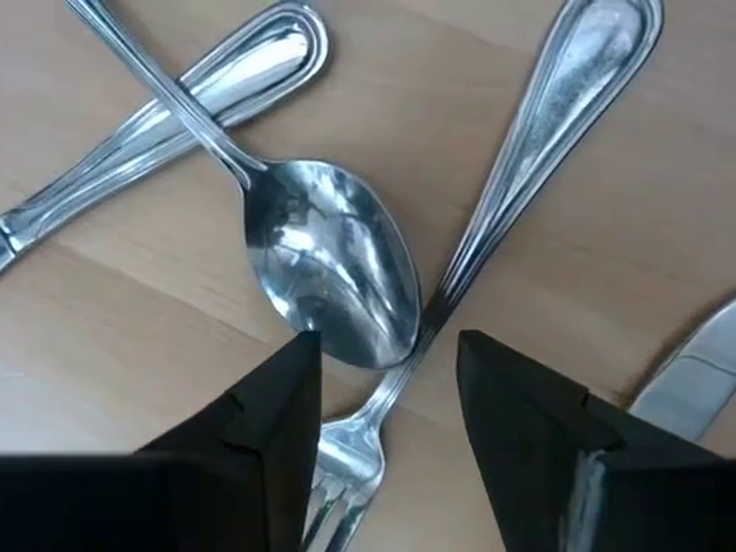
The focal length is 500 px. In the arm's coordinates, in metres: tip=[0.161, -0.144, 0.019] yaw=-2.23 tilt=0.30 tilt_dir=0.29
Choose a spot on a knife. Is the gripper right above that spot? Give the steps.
Knife: at (692, 385)
Spot straight below the gripper: (401, 344)
Error right in the picture ≈ 0.069 m
Error up in the picture ≈ -0.010 m
Picture right, in the arm's axes = (cos(yaw), sin(yaw)) = (cos(-2.23), sin(-2.23)) = (-0.612, -0.790)
Picture up, in the arm's axes = (-sin(yaw), cos(yaw)) = (0.790, -0.612)
Move = error right × picture right + error up × picture up = 0.069 × (-0.612, -0.790) + (-0.010) × (0.790, -0.612) = (-0.050, -0.048) m
Goal = tip + move = (0.161, -0.144) + (-0.050, -0.048) = (0.111, -0.192) m
Distance to move = √((-0.050)² + (-0.048)²) = 0.069 m
Lined up (within 0.02 m)? 0.069 ≥ 0.02, so no
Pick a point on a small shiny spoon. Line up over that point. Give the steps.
Small shiny spoon: at (327, 250)
Spot straight below the gripper: (401, 344)
Error right in the picture ≈ -0.017 m
Error up in the picture ≈ 0.022 m
Picture right, in the arm's axes = (cos(yaw), sin(yaw)) = (cos(-2.23), sin(-2.23)) = (-0.612, -0.790)
Picture up, in the arm's axes = (-sin(yaw), cos(yaw)) = (0.790, -0.612)
Move = error right × picture right + error up × picture up = -0.017 × (-0.612, -0.790) + 0.022 × (0.790, -0.612) = (0.028, 0.000) m
Goal = tip + move = (0.161, -0.144) + (0.028, 0.000) = (0.189, -0.144) m
Distance to move = √(0.028² + 0.000²) = 0.028 m
Lined up before the move (within 0.02 m)? 0.028 ≥ 0.02, so no
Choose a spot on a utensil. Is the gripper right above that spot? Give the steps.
Utensil: at (603, 36)
Spot straight below the gripper: (401, 344)
Error right in the picture ≈ 0.042 m
Error up in the picture ≈ 0.070 m
Picture right, in the arm's axes = (cos(yaw), sin(yaw)) = (cos(-2.23), sin(-2.23)) = (-0.612, -0.790)
Picture up, in the arm's axes = (-sin(yaw), cos(yaw)) = (0.790, -0.612)
Move = error right × picture right + error up × picture up = 0.042 × (-0.612, -0.790) + 0.070 × (0.790, -0.612) = (0.030, -0.076) m
Goal = tip + move = (0.161, -0.144) + (0.030, -0.076) = (0.191, -0.220) m
Distance to move = √(0.030² + (-0.076)²) = 0.082 m
Lined up (within 0.02 m)? 0.082 ≥ 0.02, so no
